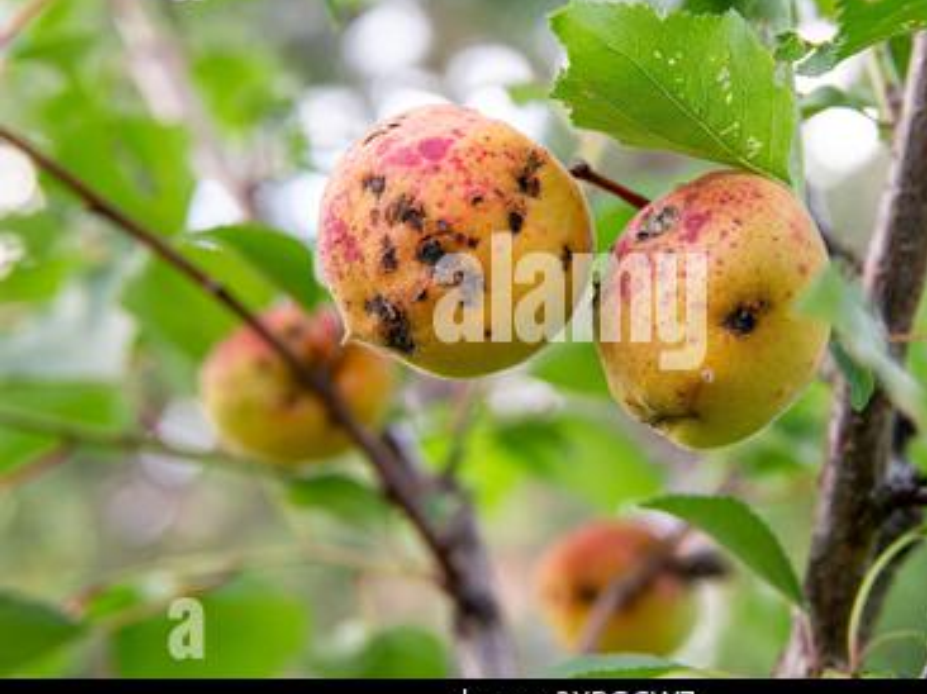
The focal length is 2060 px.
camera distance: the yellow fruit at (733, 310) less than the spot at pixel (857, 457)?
Yes
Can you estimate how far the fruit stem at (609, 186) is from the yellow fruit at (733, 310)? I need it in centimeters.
3.8 centimeters
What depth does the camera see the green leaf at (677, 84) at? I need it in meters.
0.305 meters
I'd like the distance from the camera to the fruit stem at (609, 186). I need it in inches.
12.8 inches
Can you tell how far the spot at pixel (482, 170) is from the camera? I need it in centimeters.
30.5 centimeters
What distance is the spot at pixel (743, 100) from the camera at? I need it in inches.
11.9 inches
